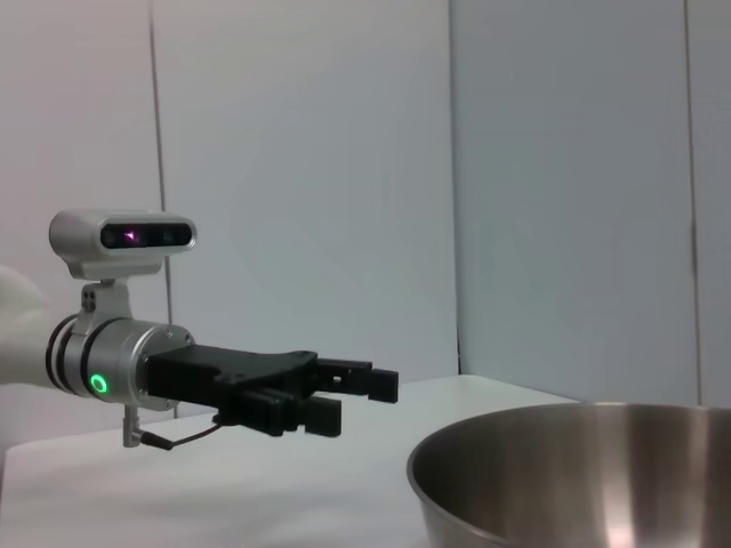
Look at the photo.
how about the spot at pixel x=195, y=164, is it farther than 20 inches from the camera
Yes.
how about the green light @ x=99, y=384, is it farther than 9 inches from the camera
Yes.
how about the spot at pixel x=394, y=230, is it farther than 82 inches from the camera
No.
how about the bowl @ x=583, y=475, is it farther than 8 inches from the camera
Yes.
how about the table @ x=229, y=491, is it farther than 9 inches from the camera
Yes.
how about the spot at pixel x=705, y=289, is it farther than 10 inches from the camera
Yes.
